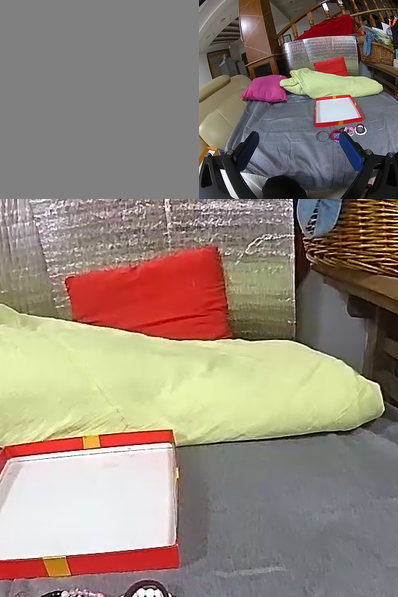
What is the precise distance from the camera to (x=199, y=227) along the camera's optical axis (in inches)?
46.08

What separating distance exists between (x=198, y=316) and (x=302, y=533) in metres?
0.752

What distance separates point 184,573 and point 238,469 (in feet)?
0.714

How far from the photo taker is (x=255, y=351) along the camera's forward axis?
2.615 feet

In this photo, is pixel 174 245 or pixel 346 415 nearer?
pixel 346 415

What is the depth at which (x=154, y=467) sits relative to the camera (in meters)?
0.621

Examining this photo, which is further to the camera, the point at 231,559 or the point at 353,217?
the point at 353,217

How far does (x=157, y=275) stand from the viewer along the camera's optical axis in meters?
1.162

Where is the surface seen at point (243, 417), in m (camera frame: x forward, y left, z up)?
(0.682, -0.067, -0.028)

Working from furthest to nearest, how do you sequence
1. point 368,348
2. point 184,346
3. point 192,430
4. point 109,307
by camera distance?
point 368,348, point 109,307, point 184,346, point 192,430

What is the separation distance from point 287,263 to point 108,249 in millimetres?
477

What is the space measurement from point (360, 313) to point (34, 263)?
0.929 m

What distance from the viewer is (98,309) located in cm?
117.1

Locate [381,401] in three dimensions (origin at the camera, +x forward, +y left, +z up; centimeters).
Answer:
(69.0, -29.3, 0.7)

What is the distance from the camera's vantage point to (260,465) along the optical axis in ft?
2.087

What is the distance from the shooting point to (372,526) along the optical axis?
497 millimetres

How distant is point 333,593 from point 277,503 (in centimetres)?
16.1

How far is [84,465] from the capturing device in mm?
634

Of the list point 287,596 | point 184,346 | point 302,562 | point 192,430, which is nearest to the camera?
point 287,596

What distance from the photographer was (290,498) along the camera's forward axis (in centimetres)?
55.7

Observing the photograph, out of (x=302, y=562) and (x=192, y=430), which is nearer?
(x=302, y=562)

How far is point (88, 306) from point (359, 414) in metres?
0.777

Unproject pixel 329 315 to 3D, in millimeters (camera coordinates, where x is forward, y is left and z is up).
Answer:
(1303, -387, 259)
